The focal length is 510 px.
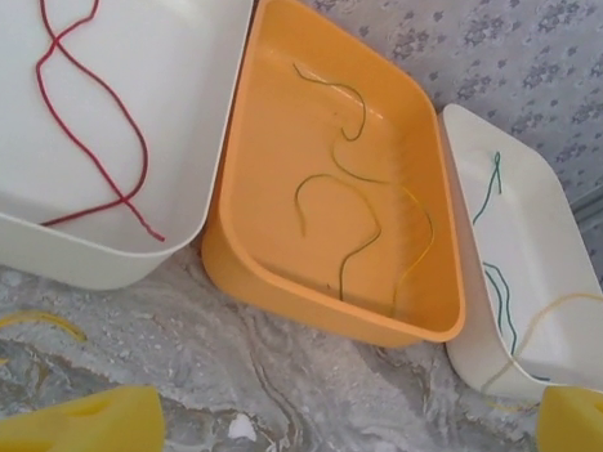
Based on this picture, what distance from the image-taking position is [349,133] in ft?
1.96

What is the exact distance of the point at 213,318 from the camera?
38.9 cm

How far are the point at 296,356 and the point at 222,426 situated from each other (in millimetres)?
86

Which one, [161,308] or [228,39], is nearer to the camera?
[161,308]

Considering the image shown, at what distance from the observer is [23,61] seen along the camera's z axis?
401 mm

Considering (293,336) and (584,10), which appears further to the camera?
(584,10)

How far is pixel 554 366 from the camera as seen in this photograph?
61.5cm

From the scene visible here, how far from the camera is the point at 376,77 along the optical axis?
60.8cm

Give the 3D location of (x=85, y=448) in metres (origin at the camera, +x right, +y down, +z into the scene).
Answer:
(-0.030, 0.031, 0.072)

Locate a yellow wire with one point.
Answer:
(31, 316)

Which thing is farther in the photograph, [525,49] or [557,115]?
[557,115]

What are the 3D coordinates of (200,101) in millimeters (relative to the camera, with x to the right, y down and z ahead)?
(-92, -114, 470)

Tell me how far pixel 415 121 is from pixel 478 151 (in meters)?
0.14

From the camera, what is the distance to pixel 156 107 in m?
0.45

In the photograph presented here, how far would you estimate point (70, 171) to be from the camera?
37.9 centimetres

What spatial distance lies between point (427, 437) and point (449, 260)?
6.46 inches

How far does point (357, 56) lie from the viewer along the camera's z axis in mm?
589

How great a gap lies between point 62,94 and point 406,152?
374mm
